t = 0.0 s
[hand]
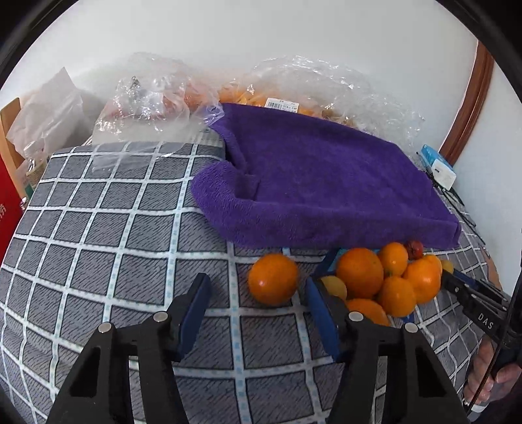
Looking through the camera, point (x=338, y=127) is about 278 mm away.
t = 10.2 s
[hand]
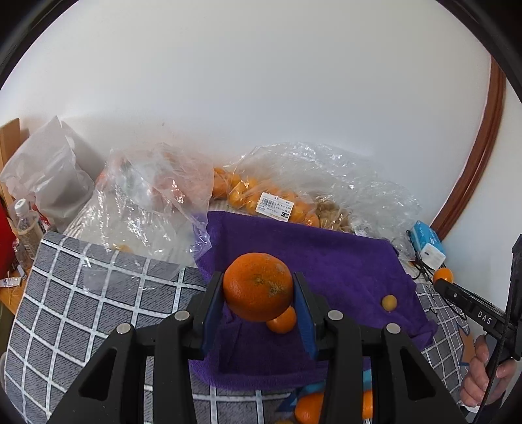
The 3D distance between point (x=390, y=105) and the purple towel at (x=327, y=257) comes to 369 mm.
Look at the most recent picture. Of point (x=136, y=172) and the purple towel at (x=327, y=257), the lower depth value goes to point (x=136, y=172).
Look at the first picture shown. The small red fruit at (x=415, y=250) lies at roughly 161 mm from the camera.
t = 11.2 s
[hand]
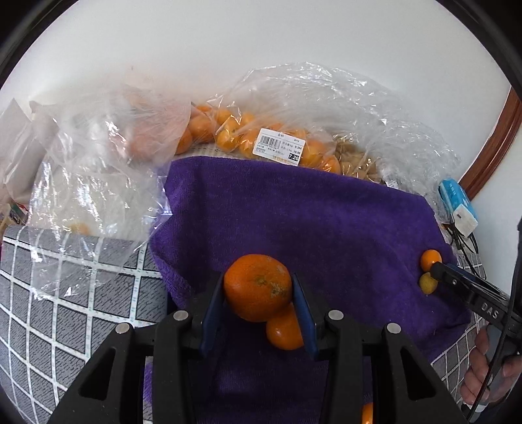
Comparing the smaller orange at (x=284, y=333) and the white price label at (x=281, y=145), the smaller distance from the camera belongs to the smaller orange.
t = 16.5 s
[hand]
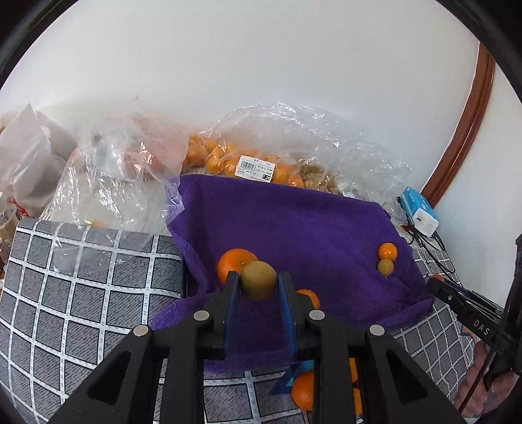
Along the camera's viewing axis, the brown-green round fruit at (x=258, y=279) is 113 mm out.
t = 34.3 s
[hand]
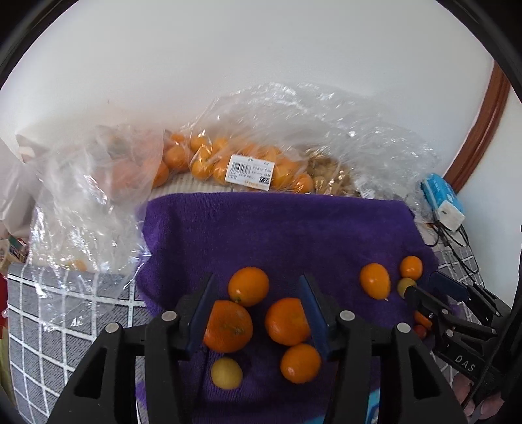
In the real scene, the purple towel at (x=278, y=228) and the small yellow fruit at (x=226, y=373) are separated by 152 mm, point to point.
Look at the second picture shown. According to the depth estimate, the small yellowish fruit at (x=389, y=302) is 239 mm from the camera.
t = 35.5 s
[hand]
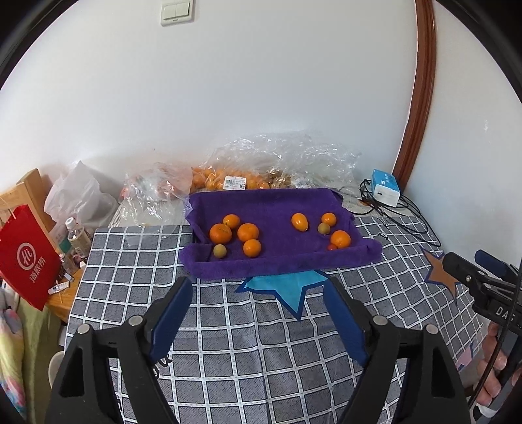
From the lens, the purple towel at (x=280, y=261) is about 319 mm away.
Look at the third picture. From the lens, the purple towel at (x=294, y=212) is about 194 mm away.
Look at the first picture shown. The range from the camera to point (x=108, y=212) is 139 mm.
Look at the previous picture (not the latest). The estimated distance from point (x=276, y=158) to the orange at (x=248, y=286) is 172 mm.
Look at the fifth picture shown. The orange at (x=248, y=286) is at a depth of 150 mm.
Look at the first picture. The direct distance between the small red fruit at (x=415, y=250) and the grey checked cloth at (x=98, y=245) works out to 289 mm.
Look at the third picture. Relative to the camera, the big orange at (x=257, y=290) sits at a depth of 98 mm.
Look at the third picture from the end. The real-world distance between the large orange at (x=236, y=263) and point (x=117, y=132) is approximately 228 mm.
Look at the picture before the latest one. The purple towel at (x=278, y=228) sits 217 mm from the camera.
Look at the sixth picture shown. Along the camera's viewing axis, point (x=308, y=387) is 195 mm out.
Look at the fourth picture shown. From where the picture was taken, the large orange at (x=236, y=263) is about 166 mm away.
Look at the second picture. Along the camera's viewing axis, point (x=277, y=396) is 141 mm out.
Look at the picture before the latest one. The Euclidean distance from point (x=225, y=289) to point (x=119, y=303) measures 102 mm.
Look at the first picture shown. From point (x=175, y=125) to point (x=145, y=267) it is 179 mm.
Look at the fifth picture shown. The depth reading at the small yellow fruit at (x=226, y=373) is 111 mm.
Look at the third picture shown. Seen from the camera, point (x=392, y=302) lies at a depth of 158 mm.
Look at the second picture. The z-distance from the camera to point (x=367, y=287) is 276 mm.
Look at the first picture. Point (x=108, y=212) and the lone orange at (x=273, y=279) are 148 mm apart.
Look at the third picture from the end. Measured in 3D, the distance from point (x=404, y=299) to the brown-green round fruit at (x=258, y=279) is 249 mm.
